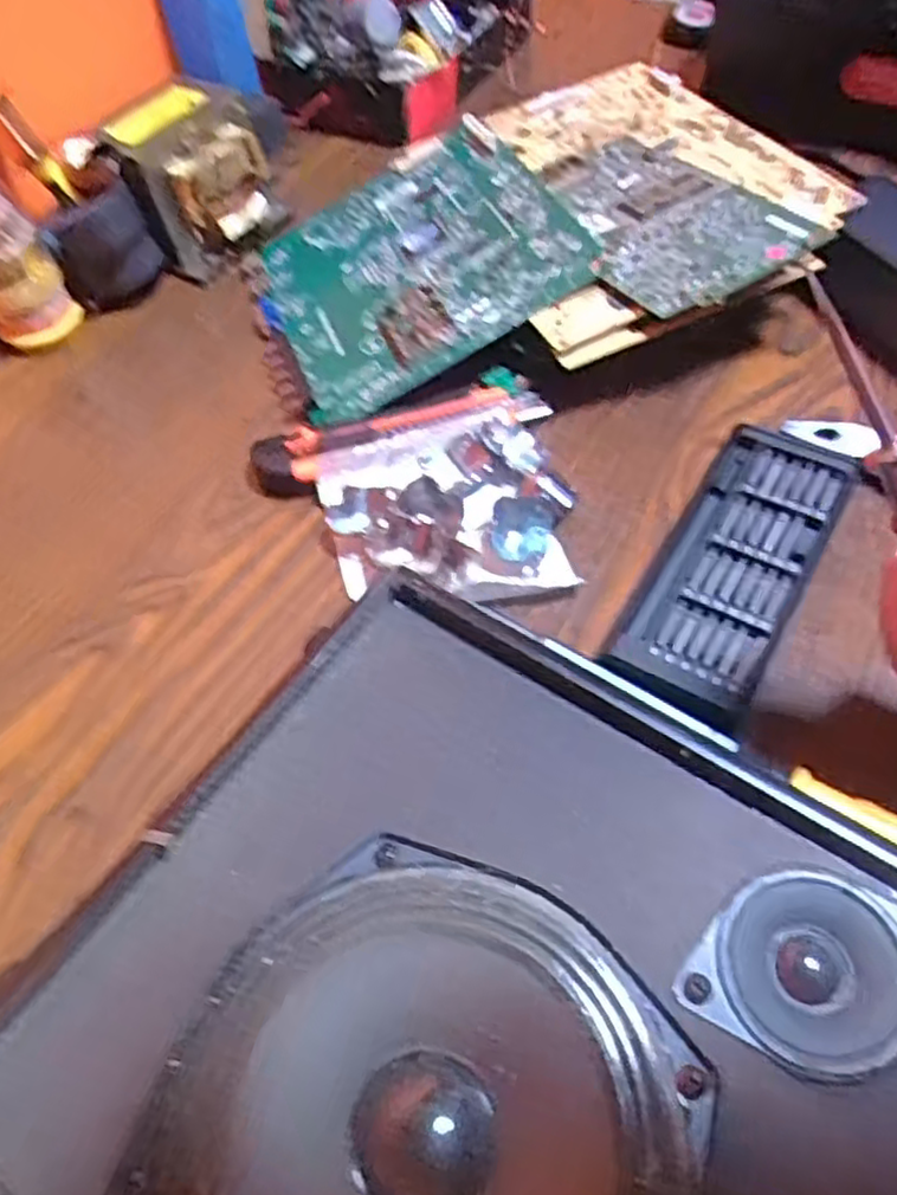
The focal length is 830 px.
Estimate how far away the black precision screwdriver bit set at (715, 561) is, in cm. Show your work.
Edge pixels: (796, 438), (666, 699)
Actual size ≈ 13.5 cm
Size in pixels = √((796 - 666)² + (699 - 438)²) = 292 px
Depth = focal length · actual size / size in pixels = 830 · 13.5 / 292 = 38.4 cm
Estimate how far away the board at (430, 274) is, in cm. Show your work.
Edge pixels: (307, 418), (596, 239)
Actual size ≈ 20.7 cm
Size in pixels = √((596 - 307)² + (418 - 239)²) = 340 px
Depth = focal length · actual size / size in pixels = 830 · 20.7 / 340 = 50.5 cm
